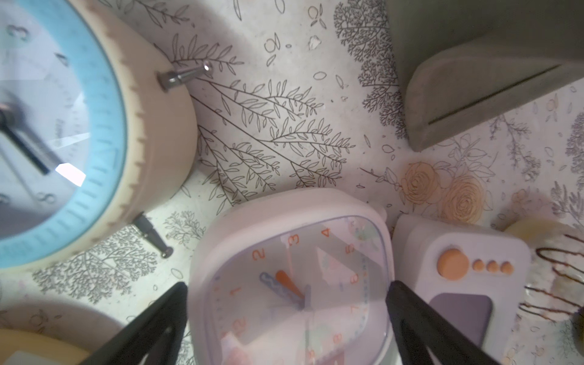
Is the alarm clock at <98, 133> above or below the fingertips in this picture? above
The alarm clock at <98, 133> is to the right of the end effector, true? no
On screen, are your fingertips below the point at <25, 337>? no
